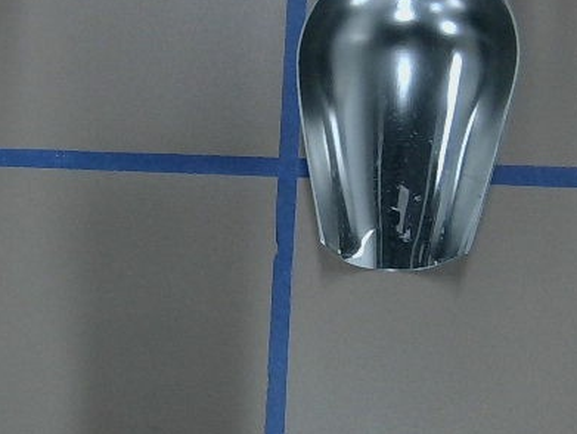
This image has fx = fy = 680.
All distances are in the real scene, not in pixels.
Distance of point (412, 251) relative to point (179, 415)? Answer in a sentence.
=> My estimate is 0.146 metres.
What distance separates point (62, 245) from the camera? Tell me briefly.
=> Close to 0.355 metres.
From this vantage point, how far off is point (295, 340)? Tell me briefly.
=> Roughly 0.348 metres from the viewpoint.
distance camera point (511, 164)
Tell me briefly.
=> 0.344 metres from the camera.
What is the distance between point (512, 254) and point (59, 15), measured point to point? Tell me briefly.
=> ~0.264 metres
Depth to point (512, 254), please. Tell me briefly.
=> 0.344 metres, roughly.
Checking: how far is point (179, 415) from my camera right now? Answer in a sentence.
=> It's roughly 0.351 metres from the lens.
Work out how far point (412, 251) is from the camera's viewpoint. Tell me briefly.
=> 0.324 metres.
